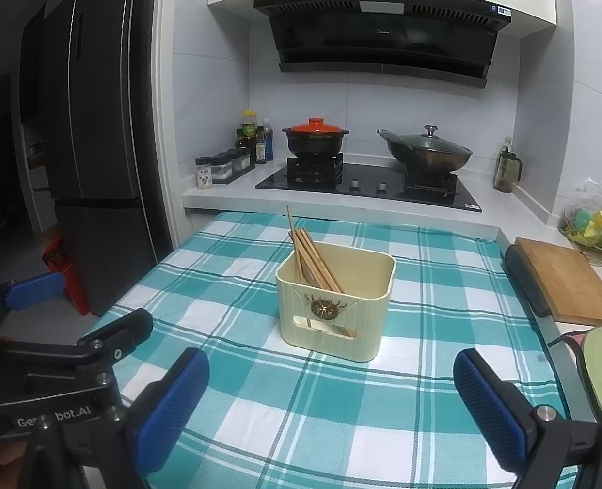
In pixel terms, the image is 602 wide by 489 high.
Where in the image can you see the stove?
(369, 181)

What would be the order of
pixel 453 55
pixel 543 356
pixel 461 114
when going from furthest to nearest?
pixel 461 114
pixel 453 55
pixel 543 356

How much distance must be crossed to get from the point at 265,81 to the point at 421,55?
28.09 inches

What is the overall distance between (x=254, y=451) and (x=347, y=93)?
1311 millimetres

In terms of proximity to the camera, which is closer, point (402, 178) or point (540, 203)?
point (540, 203)

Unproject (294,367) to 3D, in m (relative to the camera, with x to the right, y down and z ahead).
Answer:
(-0.012, 0.180, 0.413)

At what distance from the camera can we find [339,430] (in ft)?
1.037

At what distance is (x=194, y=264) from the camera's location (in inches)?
26.46

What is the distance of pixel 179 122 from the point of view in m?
0.883

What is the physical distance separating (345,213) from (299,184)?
23.2cm

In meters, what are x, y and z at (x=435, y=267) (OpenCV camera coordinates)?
(0.307, 0.051, 0.632)

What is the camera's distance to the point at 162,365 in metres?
0.410

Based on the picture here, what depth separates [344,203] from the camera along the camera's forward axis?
0.851 metres

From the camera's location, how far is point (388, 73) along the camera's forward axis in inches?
41.72

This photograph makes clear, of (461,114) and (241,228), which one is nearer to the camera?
(241,228)

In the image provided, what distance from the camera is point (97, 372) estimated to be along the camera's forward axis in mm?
93

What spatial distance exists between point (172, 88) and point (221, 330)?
77.1 centimetres

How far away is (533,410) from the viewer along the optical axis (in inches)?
2.37
